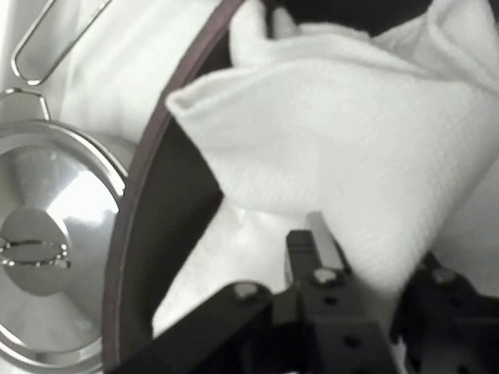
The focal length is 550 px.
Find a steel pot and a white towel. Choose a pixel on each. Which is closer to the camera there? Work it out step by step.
Steel pot: at (42, 172), depth ≈ 21.2 cm
White towel: at (354, 127), depth ≈ 14.0 cm
Comparison: 14.0 < 21.2
Closer to the camera: white towel
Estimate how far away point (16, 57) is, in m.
0.230
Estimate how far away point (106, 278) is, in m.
0.182
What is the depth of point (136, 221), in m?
0.177
